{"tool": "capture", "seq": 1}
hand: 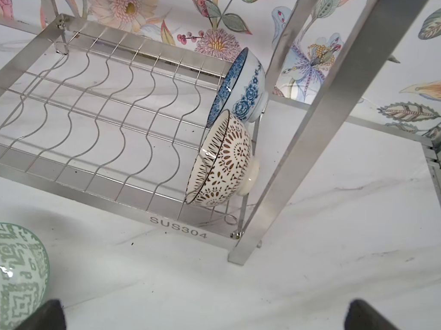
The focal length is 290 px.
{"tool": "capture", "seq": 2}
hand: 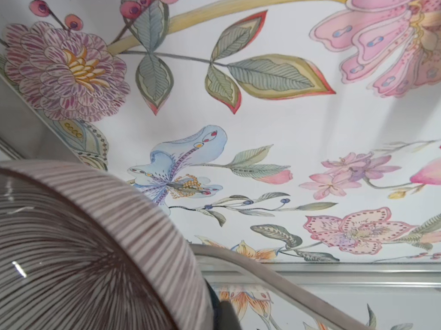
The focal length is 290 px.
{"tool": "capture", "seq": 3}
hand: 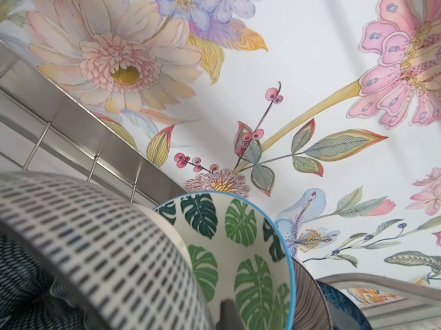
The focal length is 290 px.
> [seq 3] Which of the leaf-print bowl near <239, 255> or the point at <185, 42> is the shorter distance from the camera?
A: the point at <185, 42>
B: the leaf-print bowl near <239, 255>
B
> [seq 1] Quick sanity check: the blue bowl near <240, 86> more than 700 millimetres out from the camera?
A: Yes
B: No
B
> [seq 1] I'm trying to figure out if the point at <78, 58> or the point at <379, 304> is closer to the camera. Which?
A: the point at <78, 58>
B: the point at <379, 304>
B
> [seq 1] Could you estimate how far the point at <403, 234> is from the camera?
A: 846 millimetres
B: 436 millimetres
B
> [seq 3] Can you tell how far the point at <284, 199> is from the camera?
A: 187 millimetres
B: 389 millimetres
B
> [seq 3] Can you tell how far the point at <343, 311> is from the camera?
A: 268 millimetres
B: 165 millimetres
A
